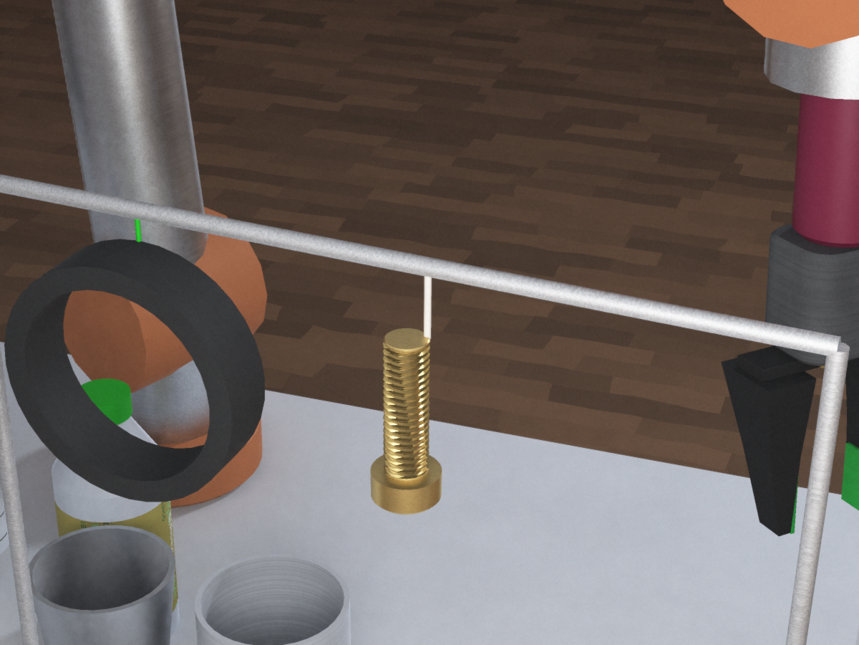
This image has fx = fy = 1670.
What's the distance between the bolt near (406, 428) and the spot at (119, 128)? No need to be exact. 48 cm
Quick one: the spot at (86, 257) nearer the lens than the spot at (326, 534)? yes
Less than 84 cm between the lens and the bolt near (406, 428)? yes
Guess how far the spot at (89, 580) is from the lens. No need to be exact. 90 cm
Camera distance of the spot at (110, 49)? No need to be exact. 97 cm
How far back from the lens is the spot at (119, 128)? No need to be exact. 99 cm
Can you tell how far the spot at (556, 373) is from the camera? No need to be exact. 248 cm
